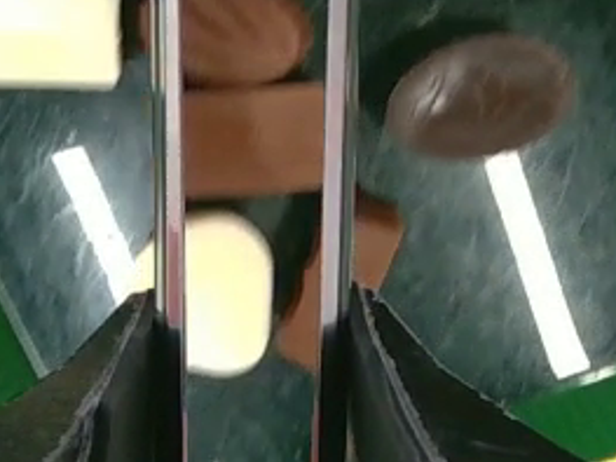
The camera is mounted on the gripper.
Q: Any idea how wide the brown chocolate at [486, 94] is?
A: Approx. 2.3 cm
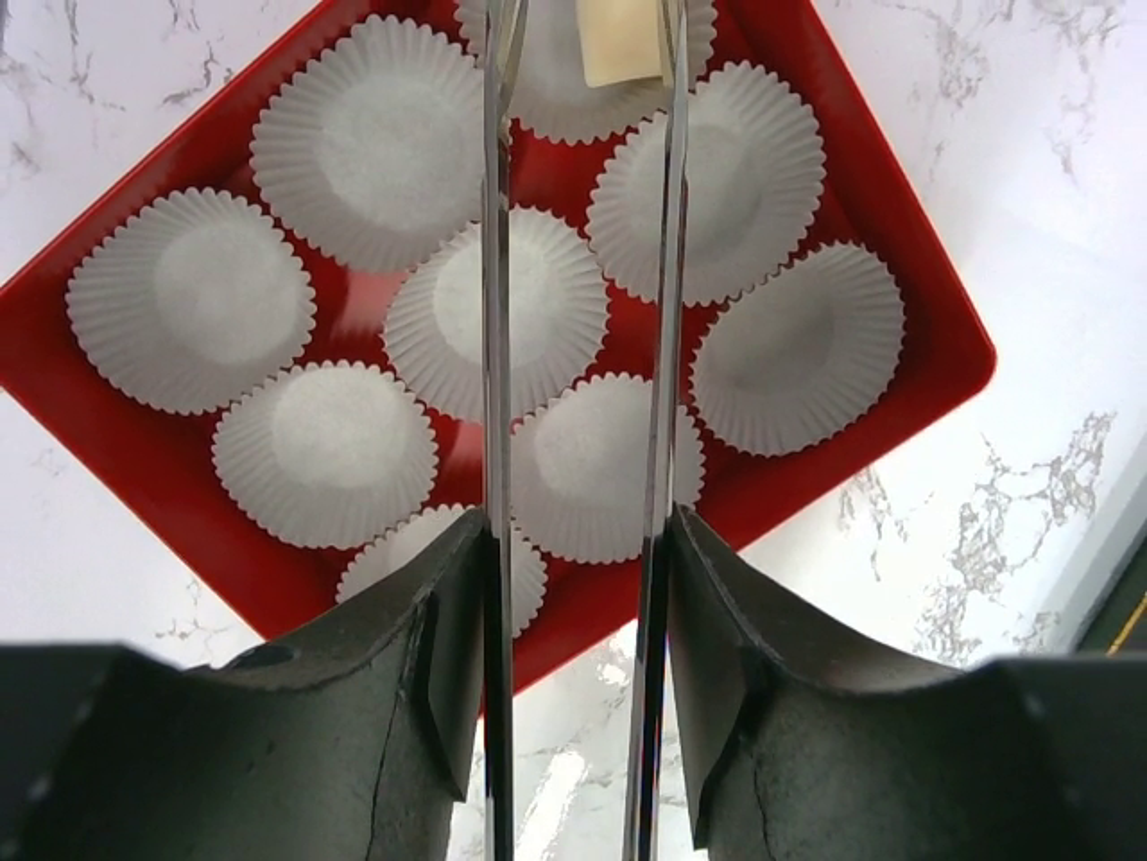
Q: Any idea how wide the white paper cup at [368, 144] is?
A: Approx. 7.7 cm
